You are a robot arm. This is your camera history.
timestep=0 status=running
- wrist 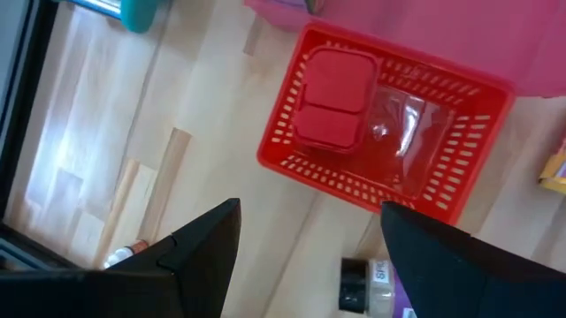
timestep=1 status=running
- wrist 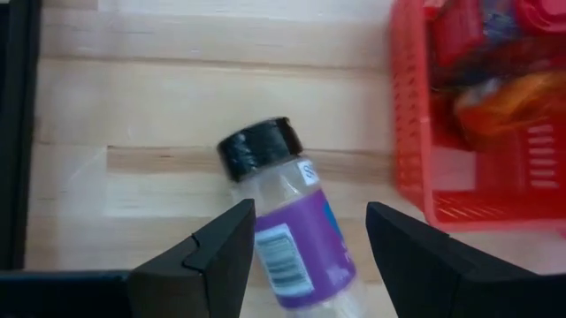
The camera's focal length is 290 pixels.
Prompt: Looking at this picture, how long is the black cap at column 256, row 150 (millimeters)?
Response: 41 millimeters

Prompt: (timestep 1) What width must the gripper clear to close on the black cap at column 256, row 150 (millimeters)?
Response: 23 millimeters

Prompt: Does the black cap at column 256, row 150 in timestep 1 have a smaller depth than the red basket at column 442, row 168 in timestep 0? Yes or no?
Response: yes

